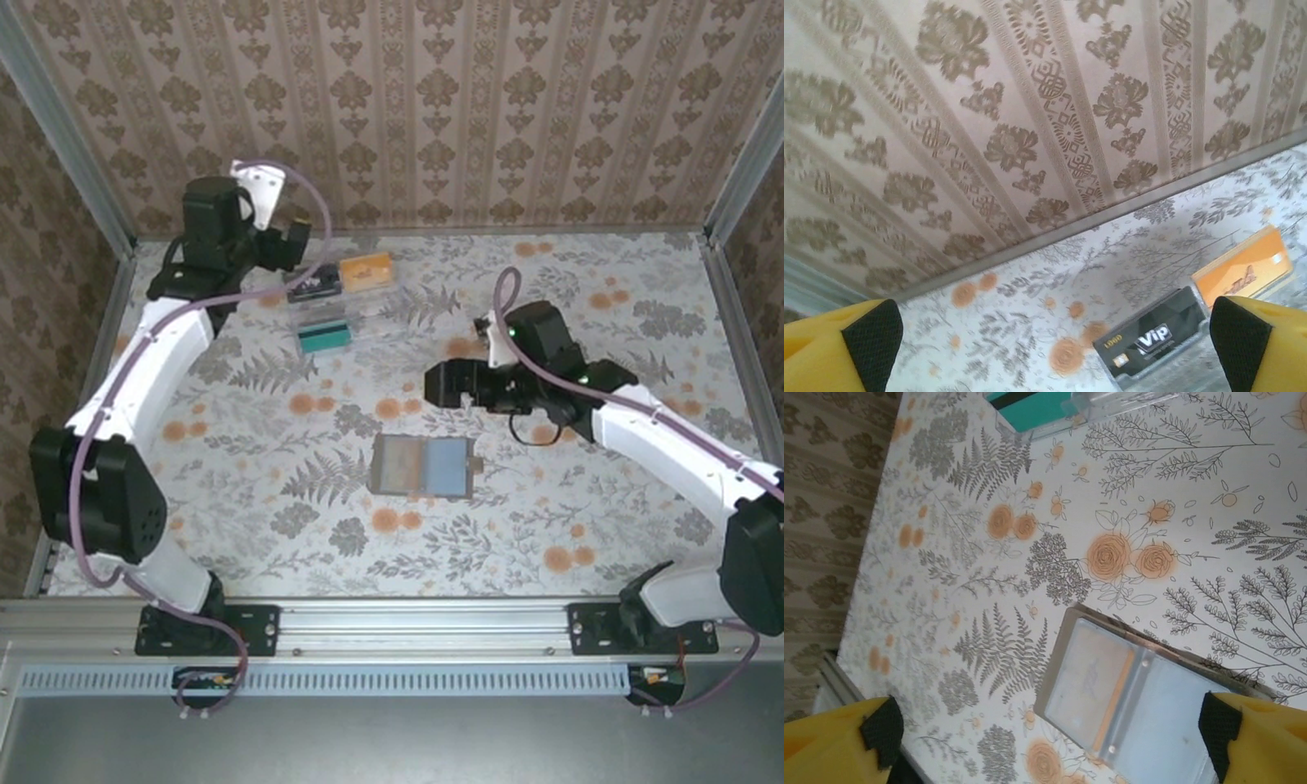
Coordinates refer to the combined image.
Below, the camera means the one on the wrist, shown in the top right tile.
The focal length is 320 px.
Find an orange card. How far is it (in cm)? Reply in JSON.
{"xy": [1242, 265], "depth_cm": 26.9}
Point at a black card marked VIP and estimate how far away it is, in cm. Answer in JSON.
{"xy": [1157, 334], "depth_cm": 26.4}
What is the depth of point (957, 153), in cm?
37.7
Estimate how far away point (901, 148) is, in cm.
35.5
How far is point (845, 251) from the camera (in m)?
0.45
